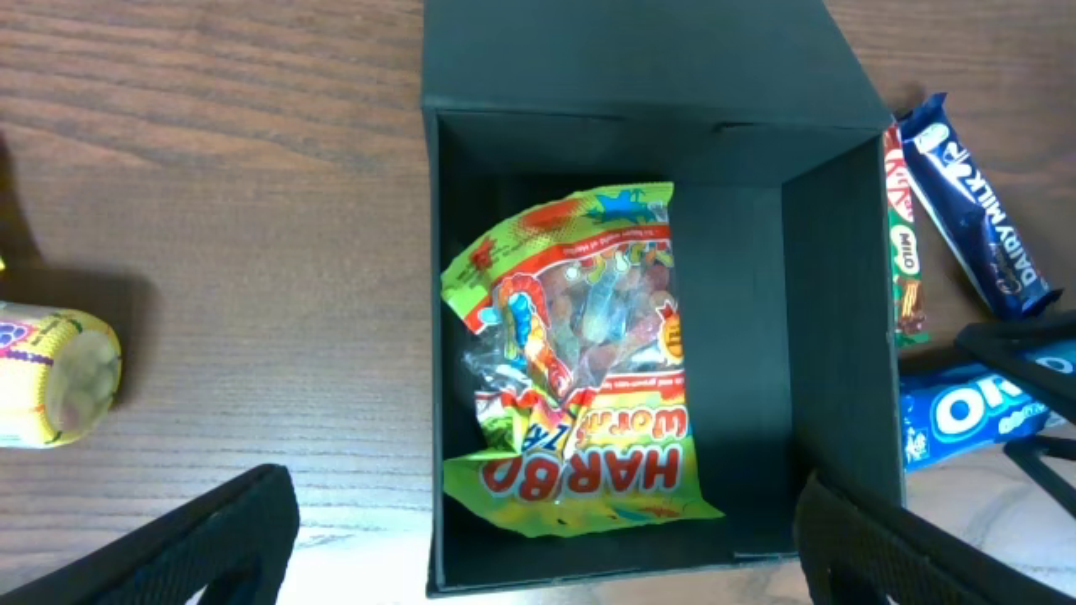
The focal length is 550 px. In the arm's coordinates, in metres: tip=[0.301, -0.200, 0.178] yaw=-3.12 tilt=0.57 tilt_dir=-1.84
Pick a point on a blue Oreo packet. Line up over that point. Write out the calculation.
Blue Oreo packet: pixel (969, 410)
Going straight down, the gripper lands at: (475, 404)
Offset right in the image ≈ 0.256 m
Offset up in the image ≈ -0.005 m
Image right, in the arm's axes = (cos(yaw), sin(yaw)) = (cos(-3.12), sin(-3.12)) = (-1.000, -0.022)
Image up, in the arm's axes = (-sin(yaw), cos(yaw)) = (0.022, -1.000)
Move = offset right × image right + offset up × image up = 0.256 × (-1.000, -0.022) + (-0.005) × (0.022, -1.000) = (-0.256, -0.001) m
New position = tip + move = (0.301, -0.200) + (-0.256, -0.001) = (0.045, -0.201) m
Distance to move = √((-0.256)² + (-0.001)²) = 0.256 m
Lined up before moving (within 0.02 m)? 0.256 ≥ 0.02, so no
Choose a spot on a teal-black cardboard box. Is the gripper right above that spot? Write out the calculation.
Teal-black cardboard box: pixel (703, 93)
Going straight down, the gripper lands at: (475, 404)
Offset right in the image ≈ 0.089 m
Offset up in the image ≈ 0.134 m
Image right, in the arm's axes = (cos(yaw), sin(yaw)) = (cos(-3.12), sin(-3.12)) = (-1.000, -0.022)
Image up, in the arm's axes = (-sin(yaw), cos(yaw)) = (0.022, -1.000)
Move = offset right × image right + offset up × image up = 0.089 × (-1.000, -0.022) + 0.134 × (0.022, -1.000) = (-0.086, -0.136) m
New position = tip + move = (0.301, -0.200) + (-0.086, -0.136) = (0.215, -0.336) m
Distance to move = √((-0.086)² + (-0.136)²) = 0.161 m
Lined up (within 0.02 m)? 0.161 ≥ 0.02, so no
